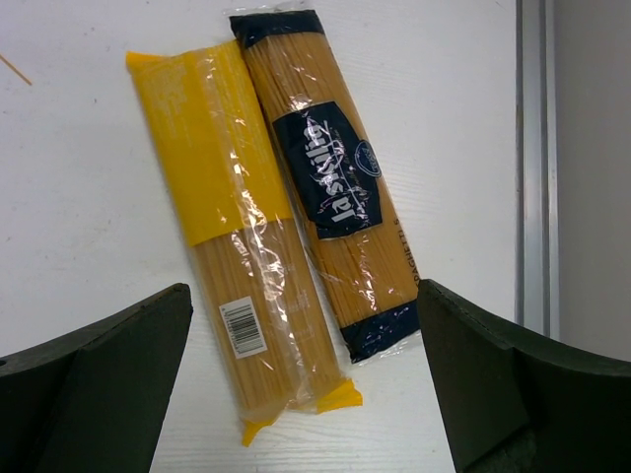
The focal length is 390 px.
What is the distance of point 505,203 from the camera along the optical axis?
36.3cm

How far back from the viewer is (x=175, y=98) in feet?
0.92

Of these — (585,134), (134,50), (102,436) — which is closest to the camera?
(102,436)

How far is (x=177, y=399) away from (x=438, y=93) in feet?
1.11

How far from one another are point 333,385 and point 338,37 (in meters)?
0.29

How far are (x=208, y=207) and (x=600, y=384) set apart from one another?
9.76 inches

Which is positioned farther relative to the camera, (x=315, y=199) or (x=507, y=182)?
(x=507, y=182)

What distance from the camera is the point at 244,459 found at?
0.922 feet

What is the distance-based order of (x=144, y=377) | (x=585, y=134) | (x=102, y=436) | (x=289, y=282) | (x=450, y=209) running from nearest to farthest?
1. (x=102, y=436)
2. (x=144, y=377)
3. (x=289, y=282)
4. (x=450, y=209)
5. (x=585, y=134)

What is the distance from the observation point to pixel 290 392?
25.7 centimetres

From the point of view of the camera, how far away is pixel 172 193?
28.1cm

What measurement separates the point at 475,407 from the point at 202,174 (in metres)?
0.23

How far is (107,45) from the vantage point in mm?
296

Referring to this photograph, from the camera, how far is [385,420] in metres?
0.31

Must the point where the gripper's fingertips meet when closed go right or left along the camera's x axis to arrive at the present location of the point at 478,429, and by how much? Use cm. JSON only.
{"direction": "right", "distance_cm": 4.4}

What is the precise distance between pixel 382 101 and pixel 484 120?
0.345 feet

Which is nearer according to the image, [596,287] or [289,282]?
[289,282]

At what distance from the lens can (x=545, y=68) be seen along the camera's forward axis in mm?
409

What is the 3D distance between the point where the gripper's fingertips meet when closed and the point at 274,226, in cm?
13.4

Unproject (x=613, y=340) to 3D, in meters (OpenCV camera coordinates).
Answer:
(0.271, 0.093, 0.352)

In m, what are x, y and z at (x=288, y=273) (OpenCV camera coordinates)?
(-0.020, 0.024, 0.273)

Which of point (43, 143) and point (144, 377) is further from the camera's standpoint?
point (43, 143)

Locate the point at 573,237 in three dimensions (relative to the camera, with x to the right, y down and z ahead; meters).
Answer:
(0.264, -0.001, 0.399)

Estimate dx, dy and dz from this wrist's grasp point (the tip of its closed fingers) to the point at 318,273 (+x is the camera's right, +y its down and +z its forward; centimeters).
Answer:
(0.6, 0.7, 15.0)

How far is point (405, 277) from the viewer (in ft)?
0.98

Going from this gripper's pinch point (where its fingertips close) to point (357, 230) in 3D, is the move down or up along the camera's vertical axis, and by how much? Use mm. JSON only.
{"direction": "up", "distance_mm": 26}

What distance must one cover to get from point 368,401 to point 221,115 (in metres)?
0.25
